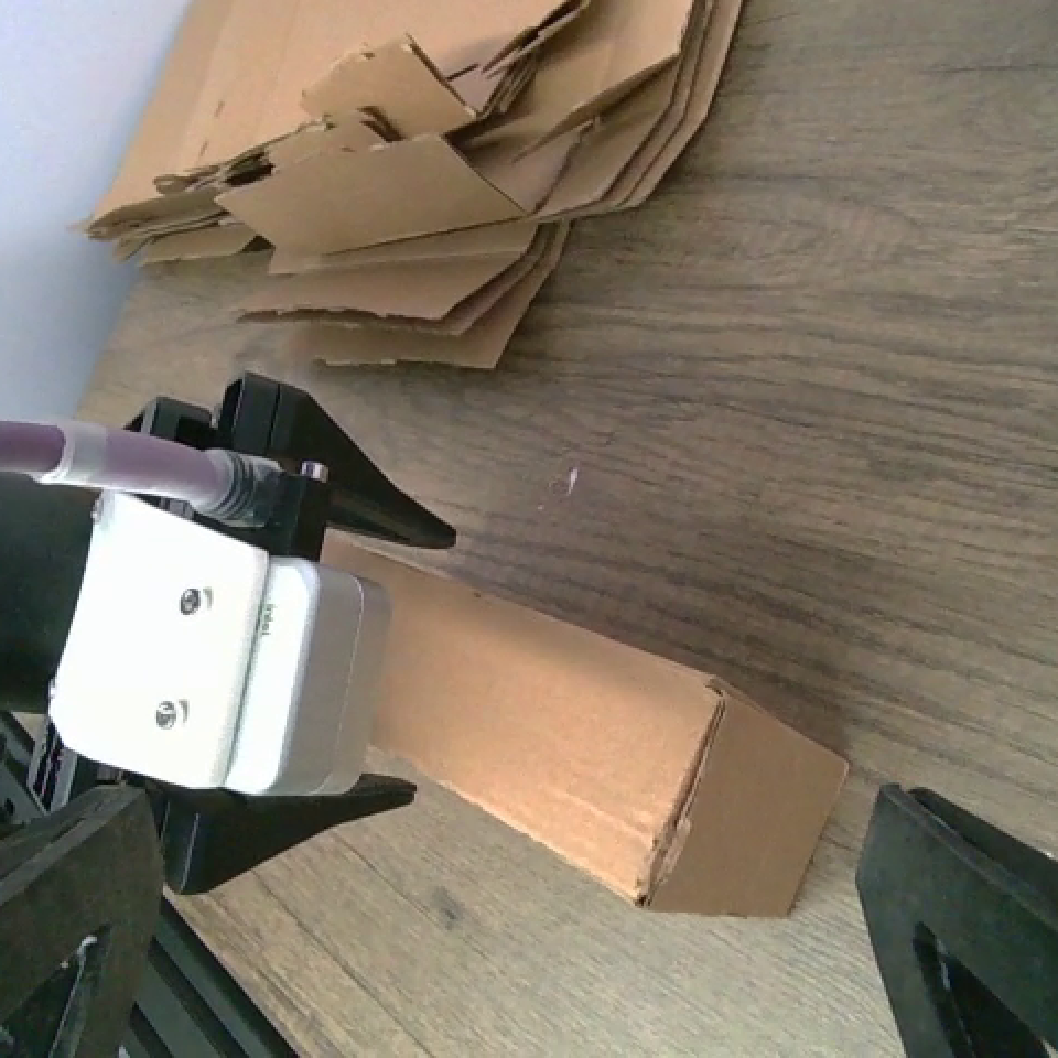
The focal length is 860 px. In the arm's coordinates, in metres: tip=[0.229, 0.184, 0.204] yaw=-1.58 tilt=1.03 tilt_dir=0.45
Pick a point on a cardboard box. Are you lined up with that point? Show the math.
Cardboard box: at (616, 754)
Where the gripper would land if lowered vertically: (920, 892)
Error right in the image: about -0.040 m
Error up in the image: about 0.028 m
Image right, in the arm's axes = (cos(yaw), sin(yaw)) = (cos(-1.58), sin(-1.58)) = (-0.009, -1.000)
Image up, in the arm's axes = (-sin(yaw), cos(yaw)) = (1.000, -0.009)
Move = error right * image right + error up * image up = -0.040 * (-0.009, -1.000) + 0.028 * (1.000, -0.009) = (0.028, 0.040) m
Goal = tip + move = (0.229, 0.184) + (0.028, 0.040) = (0.257, 0.224) m
Distance to move = sqrt(0.028^2 + 0.040^2) = 0.049 m
Lined up (within 0.02 m)? 0.049 >= 0.02, so no
